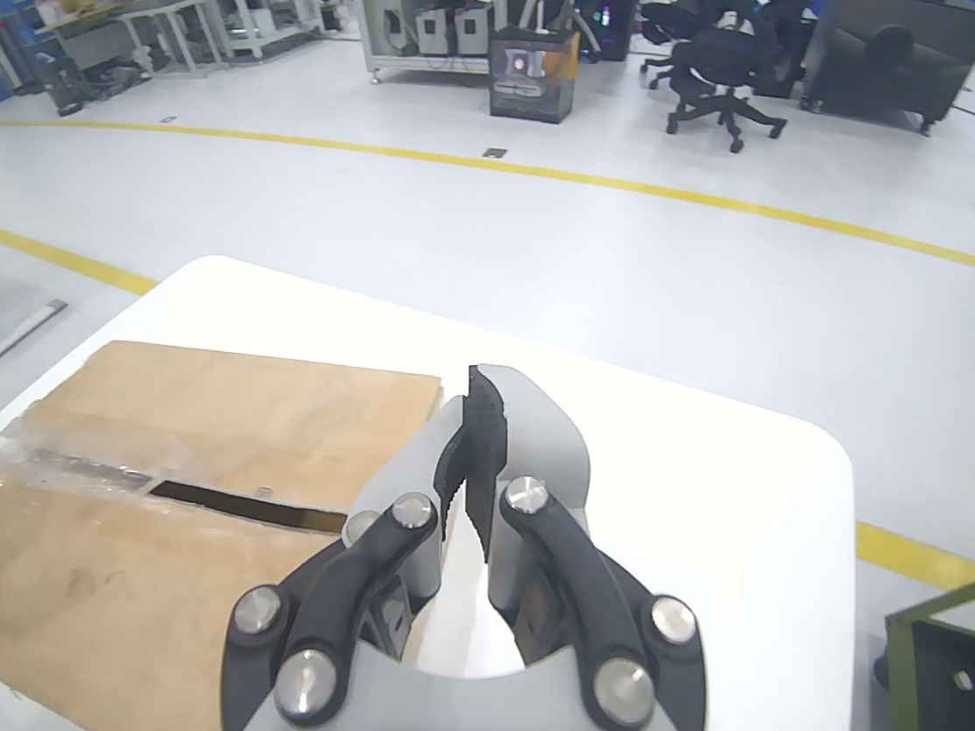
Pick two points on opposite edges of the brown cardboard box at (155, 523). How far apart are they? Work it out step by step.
True size: about 23.6 cm
Edges: (46, 705), (256, 357)
Apparent size = sqrt((256 - 46)^2 + (705 - 357)^2) = 406 px
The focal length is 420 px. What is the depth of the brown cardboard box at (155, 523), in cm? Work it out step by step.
Distance from the camera = focal length * true size / apparent size = 420 * 23.6 / 406 = 24.4 cm
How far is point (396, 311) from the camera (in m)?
0.606
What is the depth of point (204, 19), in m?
3.609
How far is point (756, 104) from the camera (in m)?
2.486
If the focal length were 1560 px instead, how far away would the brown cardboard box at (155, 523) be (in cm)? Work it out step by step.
Distance from the camera = focal length * true size / apparent size = 1560 * 23.6 / 406 = 90.7 cm
